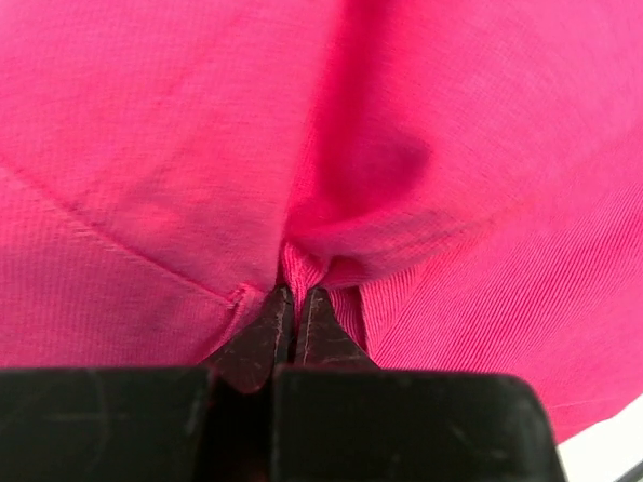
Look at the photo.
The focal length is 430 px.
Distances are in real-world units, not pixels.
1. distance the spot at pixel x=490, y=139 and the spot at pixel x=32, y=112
~4.9in
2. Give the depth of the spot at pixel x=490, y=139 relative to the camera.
~5.1in
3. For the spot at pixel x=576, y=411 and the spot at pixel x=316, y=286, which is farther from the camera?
the spot at pixel x=576, y=411
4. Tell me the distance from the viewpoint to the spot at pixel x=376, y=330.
~5.6in
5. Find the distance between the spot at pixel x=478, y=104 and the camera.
~4.9in
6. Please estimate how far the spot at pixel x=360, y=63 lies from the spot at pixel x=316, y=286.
~2.7in
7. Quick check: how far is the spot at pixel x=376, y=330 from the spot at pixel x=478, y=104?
~3.0in
